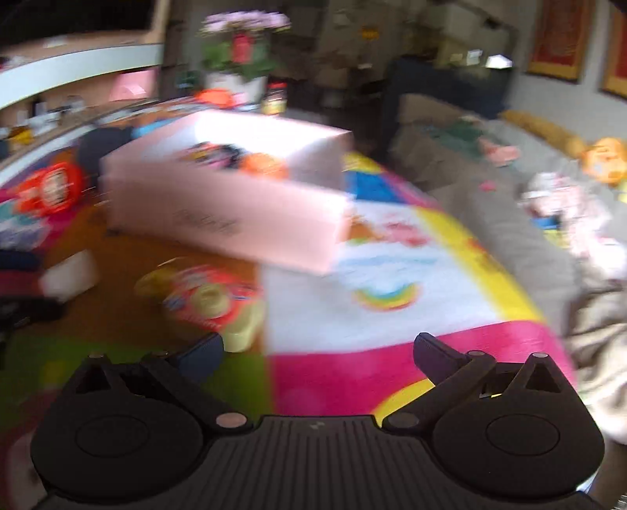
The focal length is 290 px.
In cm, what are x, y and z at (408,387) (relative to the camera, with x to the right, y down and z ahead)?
(5.5, 7.4, 16.0)

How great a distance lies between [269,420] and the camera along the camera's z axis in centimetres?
5.6

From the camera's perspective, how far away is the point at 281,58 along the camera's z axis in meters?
3.84

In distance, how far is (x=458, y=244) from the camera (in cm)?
30.0

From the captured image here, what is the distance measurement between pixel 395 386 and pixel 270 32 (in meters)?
1.39

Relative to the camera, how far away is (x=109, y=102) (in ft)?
5.35

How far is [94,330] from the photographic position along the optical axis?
139 millimetres

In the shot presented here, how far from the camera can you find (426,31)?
167.5cm

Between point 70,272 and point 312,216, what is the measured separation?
6.71 inches

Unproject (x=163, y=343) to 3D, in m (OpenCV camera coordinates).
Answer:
(-0.090, 0.046, 0.149)

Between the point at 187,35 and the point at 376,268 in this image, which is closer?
the point at 376,268

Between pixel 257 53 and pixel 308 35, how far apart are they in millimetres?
4497

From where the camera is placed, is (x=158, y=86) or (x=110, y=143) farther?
(x=158, y=86)

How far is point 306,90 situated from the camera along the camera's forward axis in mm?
3775

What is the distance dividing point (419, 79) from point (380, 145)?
0.61 metres

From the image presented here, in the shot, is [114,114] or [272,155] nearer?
[272,155]

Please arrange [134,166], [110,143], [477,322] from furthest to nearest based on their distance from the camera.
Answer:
[110,143]
[477,322]
[134,166]

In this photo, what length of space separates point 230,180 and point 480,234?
27.65 inches

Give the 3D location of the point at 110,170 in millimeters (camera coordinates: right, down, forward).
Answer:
(-164, -75, 180)

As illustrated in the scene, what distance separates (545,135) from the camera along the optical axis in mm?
1082

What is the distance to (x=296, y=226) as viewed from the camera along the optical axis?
7.95 inches

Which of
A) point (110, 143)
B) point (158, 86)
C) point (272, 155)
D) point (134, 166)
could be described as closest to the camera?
point (134, 166)

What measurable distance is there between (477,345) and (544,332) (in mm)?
101
